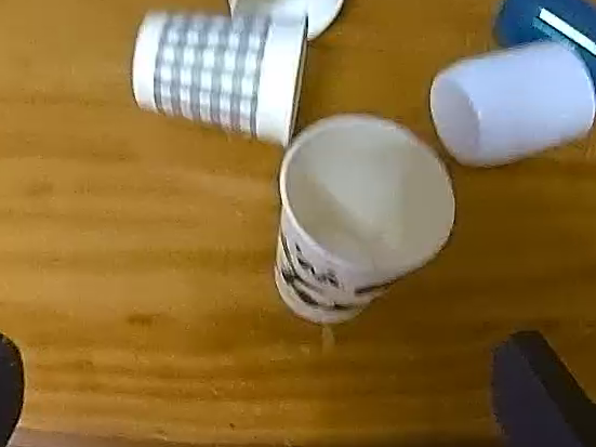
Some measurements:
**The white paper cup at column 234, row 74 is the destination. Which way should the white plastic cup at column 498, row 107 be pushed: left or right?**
Left.

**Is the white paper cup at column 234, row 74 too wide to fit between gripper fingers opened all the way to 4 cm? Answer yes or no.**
Yes.

